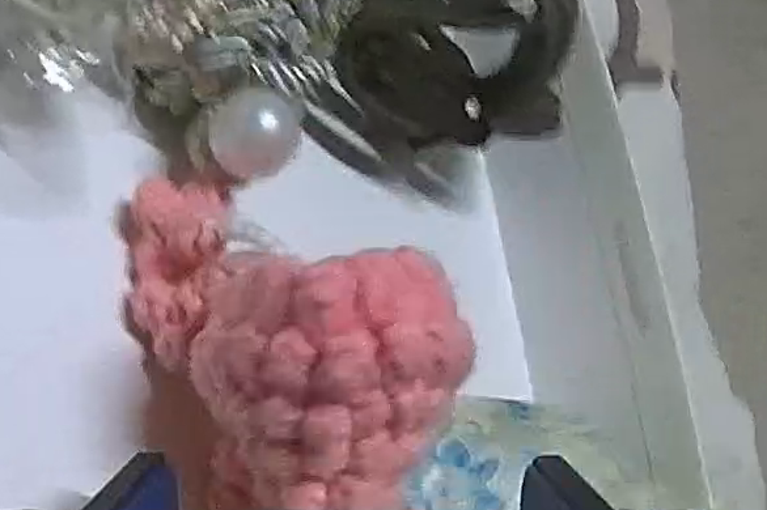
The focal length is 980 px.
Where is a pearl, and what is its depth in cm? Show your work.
Position in the image: (254, 130)
Endpoints: (217, 166), (286, 98)
Size in the image = sqrt((286 - 217)**2 + (166 - 98)**2) = 97 px
True size ~ 2.0 cm
Depth = focal length * true size / size in the image = 980 * 2.0 / 97 = 20.2 cm
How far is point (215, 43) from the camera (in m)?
0.199
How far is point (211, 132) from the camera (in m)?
0.200
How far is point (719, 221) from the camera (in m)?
0.513
